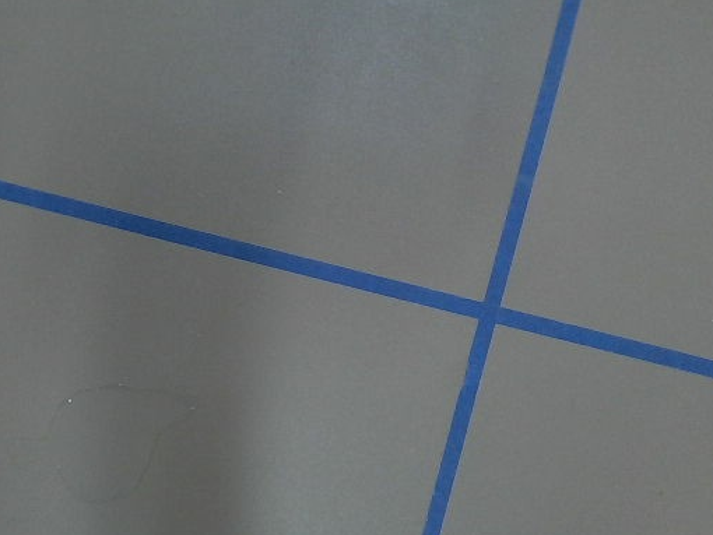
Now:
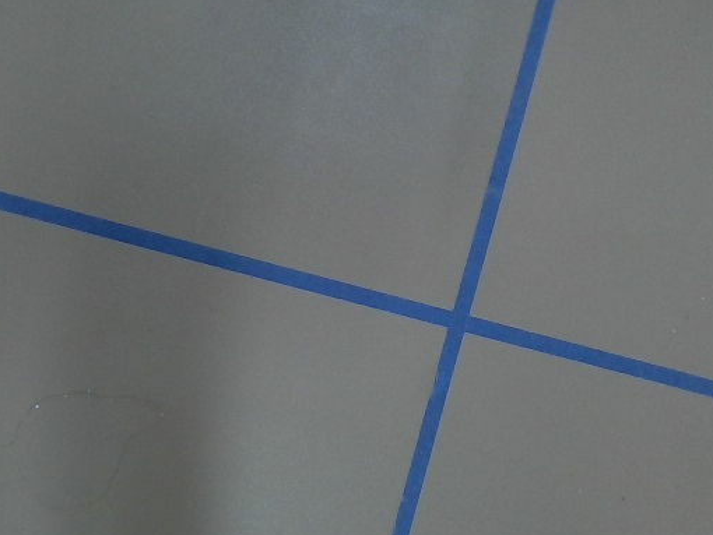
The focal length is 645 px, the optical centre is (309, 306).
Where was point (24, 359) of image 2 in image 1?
[57, 354]
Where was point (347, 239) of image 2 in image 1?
[375, 231]
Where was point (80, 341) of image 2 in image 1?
[111, 336]
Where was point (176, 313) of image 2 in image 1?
[206, 307]
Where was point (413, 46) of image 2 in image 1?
[440, 35]
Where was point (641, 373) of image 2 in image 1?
[678, 364]
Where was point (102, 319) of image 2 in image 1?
[133, 313]
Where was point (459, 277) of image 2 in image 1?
[489, 268]
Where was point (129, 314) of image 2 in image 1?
[159, 309]
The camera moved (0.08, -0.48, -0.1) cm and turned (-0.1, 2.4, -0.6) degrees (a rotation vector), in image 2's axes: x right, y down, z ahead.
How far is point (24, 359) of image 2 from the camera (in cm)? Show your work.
In image 1: (57, 354)
Lens distortion: small
With the camera's turn undone = (57, 354) rotated by (0.1, -2.4, 0.6) degrees = (25, 351)
Disparity in y = 351 - 359 = -8 px, too small to triangulate
Depth by eye ≈ 36.6 cm
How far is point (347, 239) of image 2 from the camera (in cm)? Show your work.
In image 1: (375, 231)
Lens distortion: small
With the camera's turn undone = (375, 231) rotated by (0.1, -2.4, 0.6) degrees = (349, 231)
Disparity in y = 231 - 239 = -8 px, too small to triangulate
Depth by eye ≈ 37.4 cm
